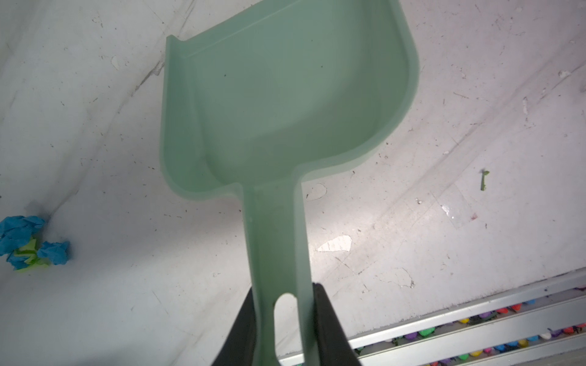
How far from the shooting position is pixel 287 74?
0.140 metres

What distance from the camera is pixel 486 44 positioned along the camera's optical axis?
0.518 feet

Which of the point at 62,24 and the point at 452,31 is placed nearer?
the point at 452,31

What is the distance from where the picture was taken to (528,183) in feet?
0.535

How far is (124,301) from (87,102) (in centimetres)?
18.2

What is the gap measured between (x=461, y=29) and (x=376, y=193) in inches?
5.27

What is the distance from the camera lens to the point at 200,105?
0.151m

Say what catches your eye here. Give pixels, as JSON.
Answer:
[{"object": "pale green dustpan", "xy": [285, 95]}]

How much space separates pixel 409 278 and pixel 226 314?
0.551 ft

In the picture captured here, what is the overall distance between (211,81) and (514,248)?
270 mm

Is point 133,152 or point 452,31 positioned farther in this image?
point 133,152

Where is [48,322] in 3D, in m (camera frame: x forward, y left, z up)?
(0.214, 0.249, -0.139)

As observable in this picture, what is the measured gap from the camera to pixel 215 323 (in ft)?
0.644

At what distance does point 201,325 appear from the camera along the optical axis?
0.649ft

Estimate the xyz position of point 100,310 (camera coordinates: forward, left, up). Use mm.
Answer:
(207, 188, -122)

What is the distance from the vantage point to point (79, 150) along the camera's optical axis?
0.638 ft

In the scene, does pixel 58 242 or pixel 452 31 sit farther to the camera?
pixel 58 242

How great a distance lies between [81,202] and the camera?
199mm
